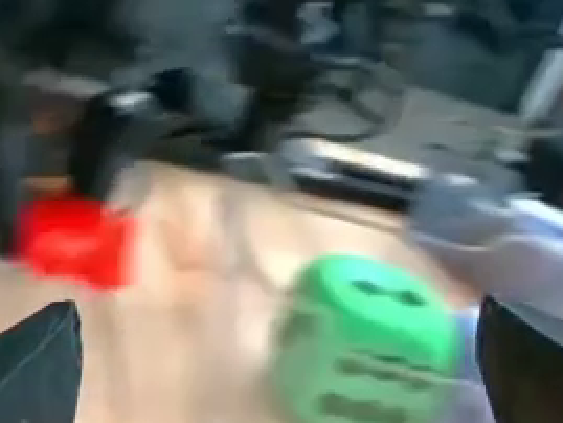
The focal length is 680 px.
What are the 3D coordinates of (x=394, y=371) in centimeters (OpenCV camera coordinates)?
(5.9, 8.5, 36.4)

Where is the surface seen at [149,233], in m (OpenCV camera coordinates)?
(-0.102, 0.017, 0.517)

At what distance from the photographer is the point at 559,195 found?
334.8 centimetres

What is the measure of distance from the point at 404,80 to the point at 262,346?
16.835 ft

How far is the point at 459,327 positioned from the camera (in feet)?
1.305

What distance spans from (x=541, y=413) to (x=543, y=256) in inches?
21.22

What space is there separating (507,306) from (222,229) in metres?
0.476

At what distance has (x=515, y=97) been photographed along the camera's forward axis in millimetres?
5562

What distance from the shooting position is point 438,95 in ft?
17.915

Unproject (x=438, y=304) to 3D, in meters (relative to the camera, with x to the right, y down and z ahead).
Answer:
(0.089, 0.054, 0.398)

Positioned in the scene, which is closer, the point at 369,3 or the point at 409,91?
the point at 369,3

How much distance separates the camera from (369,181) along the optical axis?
75.5 cm

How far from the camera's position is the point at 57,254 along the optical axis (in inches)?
10.59

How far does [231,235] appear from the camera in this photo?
0.567 metres

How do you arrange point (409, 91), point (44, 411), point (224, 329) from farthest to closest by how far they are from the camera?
1. point (409, 91)
2. point (224, 329)
3. point (44, 411)

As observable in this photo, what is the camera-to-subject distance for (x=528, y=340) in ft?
0.306

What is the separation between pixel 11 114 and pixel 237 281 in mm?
264

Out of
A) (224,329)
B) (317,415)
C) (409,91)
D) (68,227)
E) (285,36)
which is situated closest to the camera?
(68,227)

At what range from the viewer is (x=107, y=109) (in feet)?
1.006

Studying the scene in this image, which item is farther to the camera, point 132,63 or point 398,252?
point 398,252

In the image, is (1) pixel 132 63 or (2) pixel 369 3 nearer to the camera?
(1) pixel 132 63

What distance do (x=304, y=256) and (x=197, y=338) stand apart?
178 millimetres

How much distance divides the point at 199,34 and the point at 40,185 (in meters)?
0.095
